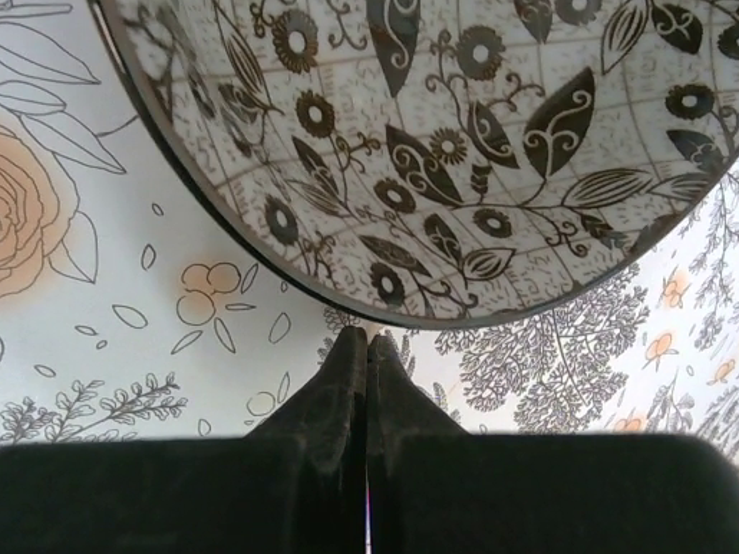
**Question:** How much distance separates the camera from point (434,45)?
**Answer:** Roughly 11.5 centimeters.

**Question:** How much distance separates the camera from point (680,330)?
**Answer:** Roughly 24.2 centimeters.

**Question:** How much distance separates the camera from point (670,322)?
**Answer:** Roughly 23.5 centimeters.

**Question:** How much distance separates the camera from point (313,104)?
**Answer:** Roughly 10.2 centimeters.

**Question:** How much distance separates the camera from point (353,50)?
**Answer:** Roughly 10.8 centimeters.

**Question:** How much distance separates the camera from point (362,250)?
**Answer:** Roughly 8.8 centimeters.

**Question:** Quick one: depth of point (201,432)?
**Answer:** Roughly 14.9 centimeters.

